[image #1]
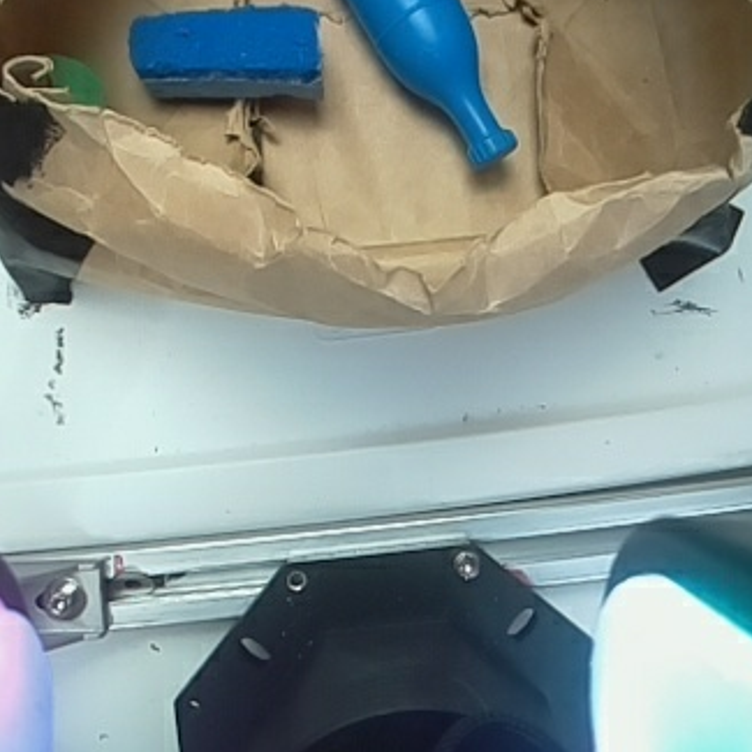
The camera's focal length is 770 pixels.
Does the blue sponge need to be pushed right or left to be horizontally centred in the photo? right
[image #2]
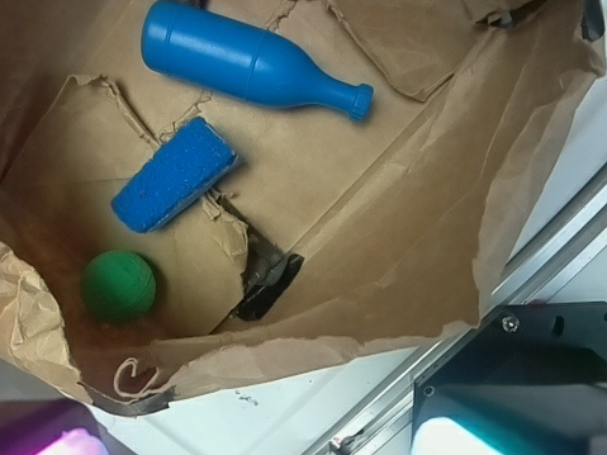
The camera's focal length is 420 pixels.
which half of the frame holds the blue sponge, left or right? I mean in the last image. left
